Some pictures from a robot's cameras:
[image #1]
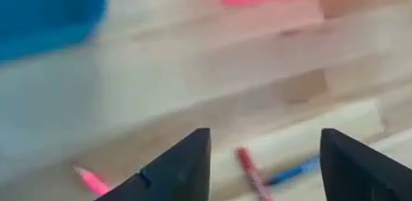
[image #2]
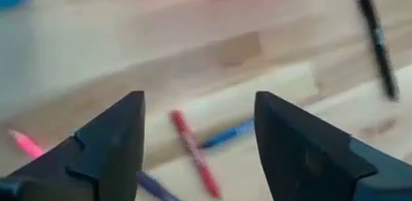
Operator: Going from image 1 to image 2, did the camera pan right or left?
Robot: right
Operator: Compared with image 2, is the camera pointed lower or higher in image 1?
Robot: higher
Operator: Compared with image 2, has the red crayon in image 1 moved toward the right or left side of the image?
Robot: right
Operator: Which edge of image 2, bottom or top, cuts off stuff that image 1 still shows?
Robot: top
